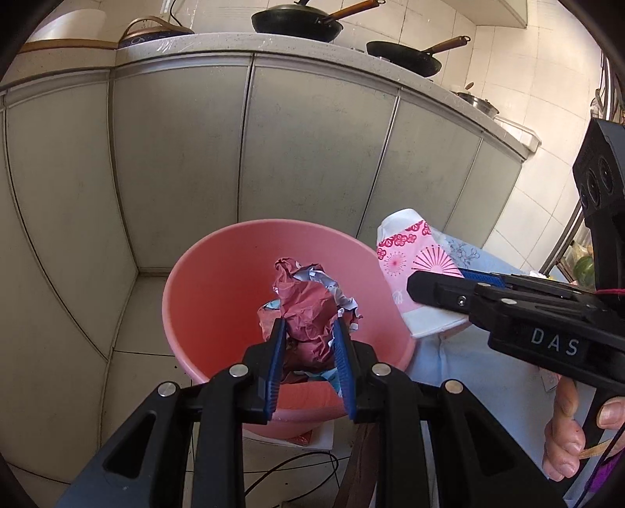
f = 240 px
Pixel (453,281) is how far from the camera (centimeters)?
Depth: 11.0 cm.
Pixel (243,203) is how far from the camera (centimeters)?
Depth: 65.5 cm.
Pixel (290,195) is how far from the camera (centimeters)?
Depth: 67.2 cm.
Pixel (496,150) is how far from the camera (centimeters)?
Depth: 66.5 cm.
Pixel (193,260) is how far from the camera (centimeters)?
Depth: 21.4 cm.
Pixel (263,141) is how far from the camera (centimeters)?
Depth: 55.0 cm.
